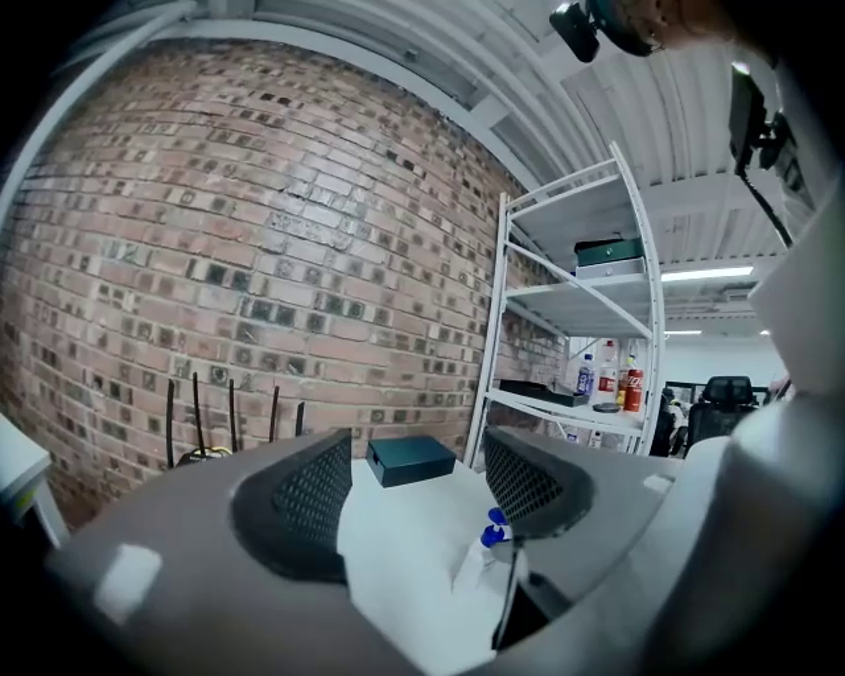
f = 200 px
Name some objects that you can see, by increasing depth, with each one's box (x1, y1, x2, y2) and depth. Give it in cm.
- dark green box: [367, 436, 456, 487]; 48.4 cm
- black tray: [499, 379, 589, 408]; 54.7 cm
- blue bottle: [577, 354, 595, 396]; 71.2 cm
- white metal shelf: [504, 273, 652, 339]; 76.6 cm

